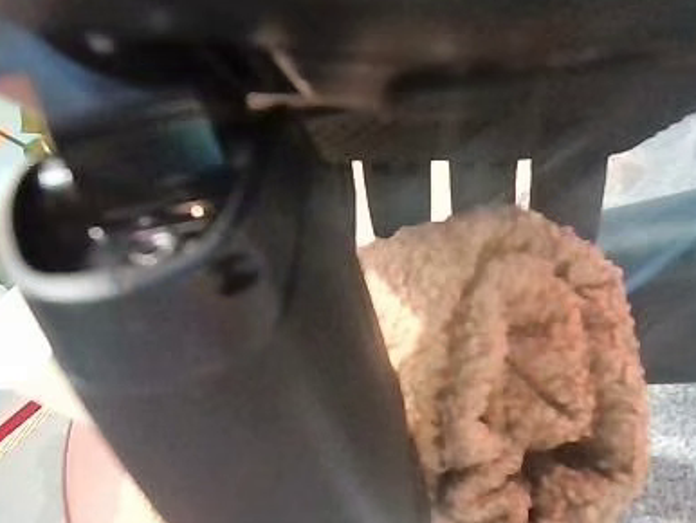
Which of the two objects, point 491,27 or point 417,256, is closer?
point 491,27

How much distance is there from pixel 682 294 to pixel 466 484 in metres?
0.112

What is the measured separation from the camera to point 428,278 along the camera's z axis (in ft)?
0.277

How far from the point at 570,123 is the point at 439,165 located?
23 mm

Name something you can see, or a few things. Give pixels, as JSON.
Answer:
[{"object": "cloth", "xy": [514, 386]}]

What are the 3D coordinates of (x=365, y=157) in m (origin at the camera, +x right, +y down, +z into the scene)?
(0.003, -0.014, 0.074)

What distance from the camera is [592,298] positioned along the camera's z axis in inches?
3.28

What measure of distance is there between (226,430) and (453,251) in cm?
4.3

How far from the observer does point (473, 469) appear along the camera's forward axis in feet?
0.264

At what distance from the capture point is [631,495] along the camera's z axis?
81 mm

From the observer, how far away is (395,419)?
0.243 feet

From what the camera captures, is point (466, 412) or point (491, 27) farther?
point (466, 412)

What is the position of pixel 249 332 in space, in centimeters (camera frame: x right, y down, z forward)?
(-1.0, 0.8, 5.9)

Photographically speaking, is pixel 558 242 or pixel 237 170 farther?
pixel 558 242

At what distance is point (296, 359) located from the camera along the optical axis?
0.062 meters

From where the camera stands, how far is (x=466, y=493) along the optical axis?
0.080 metres

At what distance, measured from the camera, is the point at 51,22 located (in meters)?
0.056

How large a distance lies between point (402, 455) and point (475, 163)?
0.043 metres
